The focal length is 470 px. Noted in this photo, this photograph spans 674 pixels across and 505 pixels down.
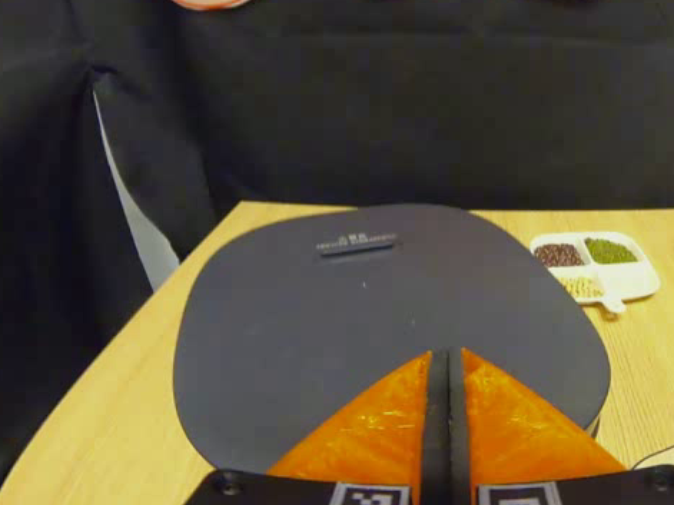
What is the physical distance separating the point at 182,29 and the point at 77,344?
79.5cm

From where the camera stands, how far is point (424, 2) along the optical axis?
1.835ft

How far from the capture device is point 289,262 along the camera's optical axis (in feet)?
1.026

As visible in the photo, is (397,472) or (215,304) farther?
(215,304)

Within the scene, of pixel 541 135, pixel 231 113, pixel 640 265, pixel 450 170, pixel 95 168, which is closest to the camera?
pixel 640 265

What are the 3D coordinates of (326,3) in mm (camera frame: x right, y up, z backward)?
(-33, 429, -611)

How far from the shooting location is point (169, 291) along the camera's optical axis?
643 millimetres

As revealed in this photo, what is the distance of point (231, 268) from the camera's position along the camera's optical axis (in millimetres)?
310

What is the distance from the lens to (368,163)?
766 millimetres

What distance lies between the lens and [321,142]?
0.776 m

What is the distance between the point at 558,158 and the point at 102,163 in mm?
945

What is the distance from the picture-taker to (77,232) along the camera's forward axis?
2.964 feet

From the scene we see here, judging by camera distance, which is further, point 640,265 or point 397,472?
point 640,265

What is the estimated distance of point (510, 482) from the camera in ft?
0.290

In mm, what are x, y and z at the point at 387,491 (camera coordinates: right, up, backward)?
(7, -58, -85)

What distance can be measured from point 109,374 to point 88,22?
798 millimetres

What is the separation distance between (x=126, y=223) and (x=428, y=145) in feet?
2.512
